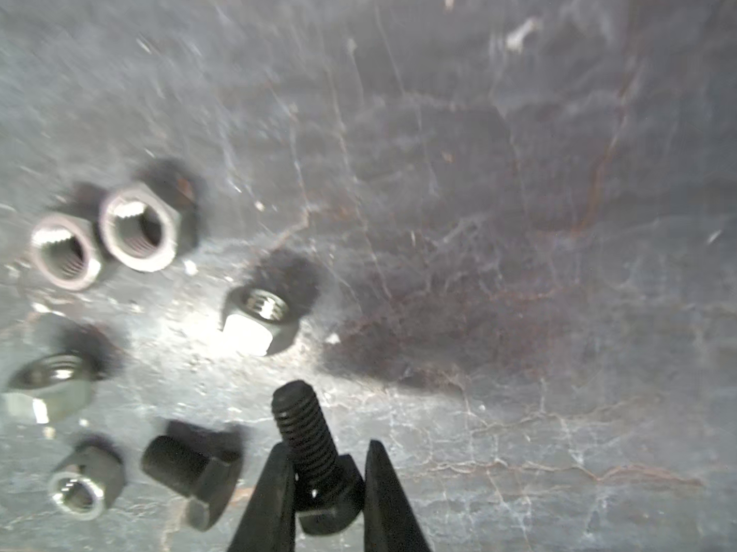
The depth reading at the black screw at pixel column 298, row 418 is 3.2 inches.
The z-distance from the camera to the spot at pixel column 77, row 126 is 3.9 inches.
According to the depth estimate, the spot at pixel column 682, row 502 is 5.1 inches from the camera.
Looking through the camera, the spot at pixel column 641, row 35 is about 3.6 inches away.
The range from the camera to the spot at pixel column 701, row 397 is 4.6 inches.
